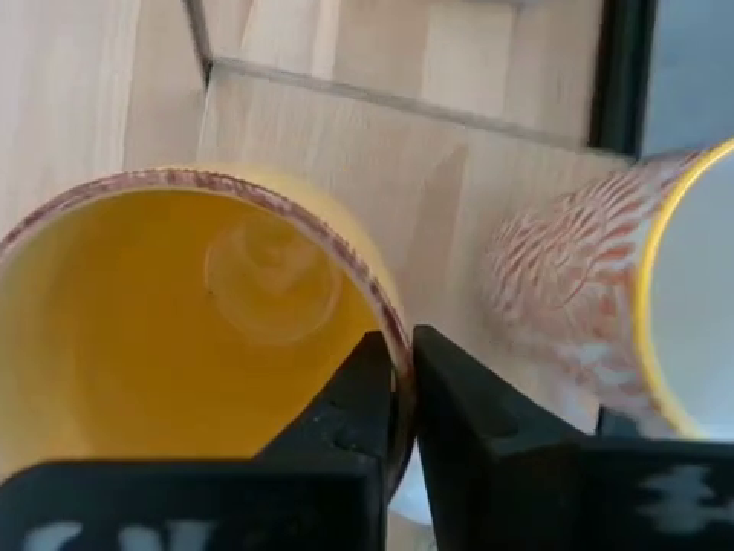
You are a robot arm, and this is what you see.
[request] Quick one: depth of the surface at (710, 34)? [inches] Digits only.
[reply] 11.0
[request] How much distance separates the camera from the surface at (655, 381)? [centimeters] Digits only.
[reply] 11.6
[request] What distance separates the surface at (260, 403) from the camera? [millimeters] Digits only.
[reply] 139
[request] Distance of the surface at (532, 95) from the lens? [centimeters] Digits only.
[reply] 27.1
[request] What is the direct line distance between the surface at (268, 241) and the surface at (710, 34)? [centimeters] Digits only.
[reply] 28.0
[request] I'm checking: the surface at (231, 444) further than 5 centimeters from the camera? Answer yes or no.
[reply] yes
